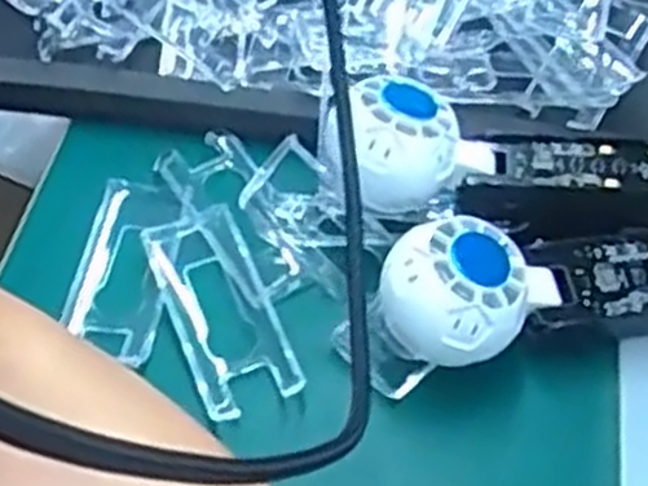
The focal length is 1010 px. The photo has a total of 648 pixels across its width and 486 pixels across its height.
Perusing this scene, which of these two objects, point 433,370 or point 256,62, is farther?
point 256,62

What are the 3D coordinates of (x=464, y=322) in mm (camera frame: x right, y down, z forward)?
(57, 32, 408)

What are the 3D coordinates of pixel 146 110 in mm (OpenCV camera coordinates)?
(-94, -71, 553)

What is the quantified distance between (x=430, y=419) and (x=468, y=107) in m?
0.167

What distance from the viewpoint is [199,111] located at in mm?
545

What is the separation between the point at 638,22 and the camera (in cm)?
57.1

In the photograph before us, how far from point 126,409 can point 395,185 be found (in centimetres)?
19.3

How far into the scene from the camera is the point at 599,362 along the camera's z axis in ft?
1.498

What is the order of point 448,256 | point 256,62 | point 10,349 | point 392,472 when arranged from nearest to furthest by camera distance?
1. point 10,349
2. point 448,256
3. point 392,472
4. point 256,62

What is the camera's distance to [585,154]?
478mm

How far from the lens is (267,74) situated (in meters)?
0.558

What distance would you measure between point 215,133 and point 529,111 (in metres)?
0.167

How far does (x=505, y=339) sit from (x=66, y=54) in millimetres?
307

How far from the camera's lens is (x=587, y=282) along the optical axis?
448mm

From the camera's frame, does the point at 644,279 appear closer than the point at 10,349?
No

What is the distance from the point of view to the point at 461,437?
0.464 metres

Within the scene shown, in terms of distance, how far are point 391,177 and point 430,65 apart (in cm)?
10.9

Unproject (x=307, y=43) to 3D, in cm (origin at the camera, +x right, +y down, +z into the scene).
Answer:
(-0.9, -11.1, 56.7)

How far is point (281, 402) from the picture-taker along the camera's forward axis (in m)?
0.448

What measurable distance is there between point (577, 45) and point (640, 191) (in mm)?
116

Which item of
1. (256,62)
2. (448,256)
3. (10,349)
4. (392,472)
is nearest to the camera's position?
(10,349)

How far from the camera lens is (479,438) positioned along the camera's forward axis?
1.532 ft

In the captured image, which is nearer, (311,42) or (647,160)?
(647,160)
